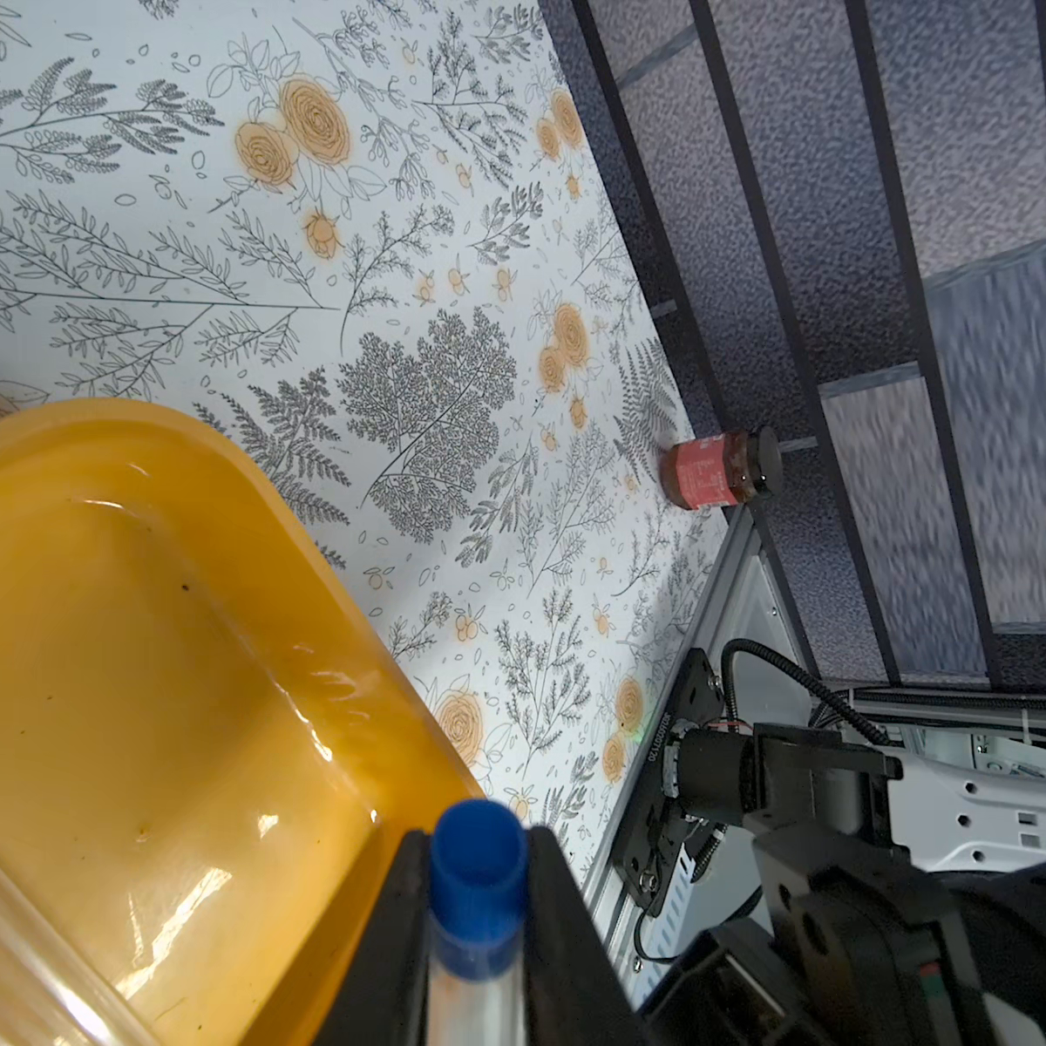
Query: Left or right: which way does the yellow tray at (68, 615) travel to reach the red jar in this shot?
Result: right
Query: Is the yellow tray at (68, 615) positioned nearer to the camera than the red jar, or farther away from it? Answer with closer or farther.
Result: closer
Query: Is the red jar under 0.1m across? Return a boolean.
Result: true
